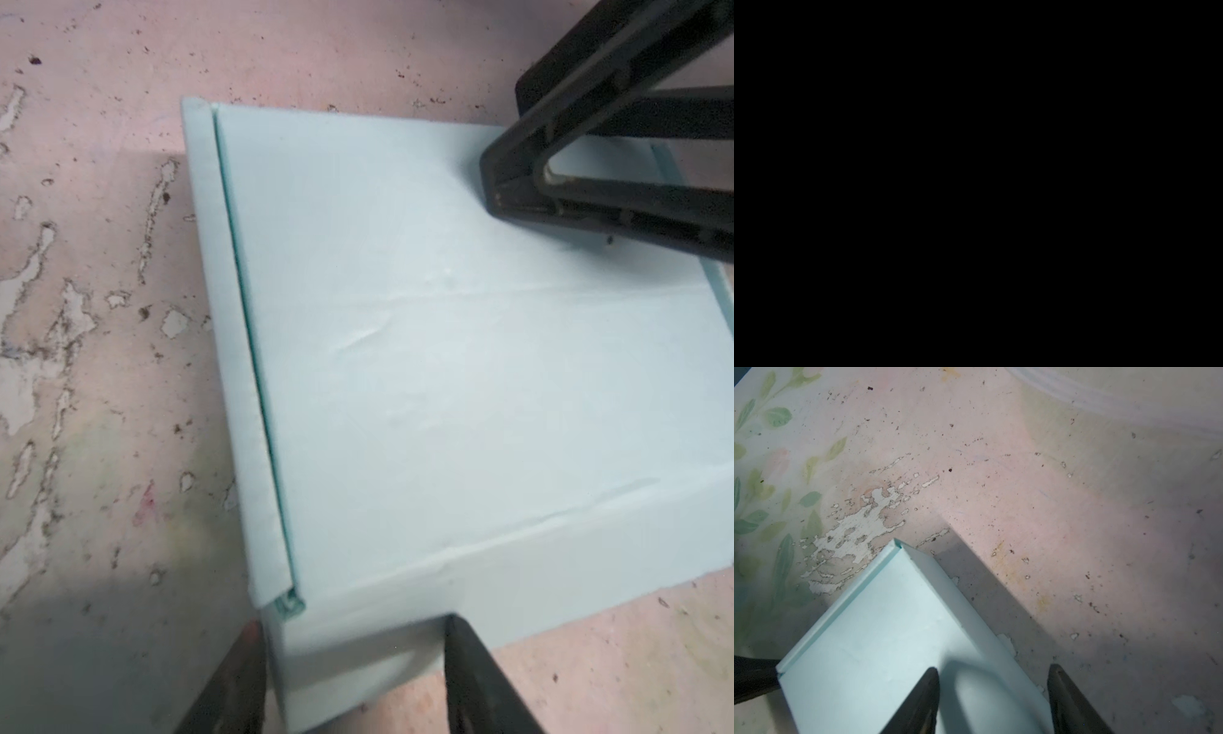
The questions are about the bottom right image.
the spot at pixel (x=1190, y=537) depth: 0.115m
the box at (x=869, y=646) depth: 0.111m
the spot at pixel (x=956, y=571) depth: 0.153m
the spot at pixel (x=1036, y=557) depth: 0.138m
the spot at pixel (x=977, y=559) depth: 0.150m
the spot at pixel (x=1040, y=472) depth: 0.152m
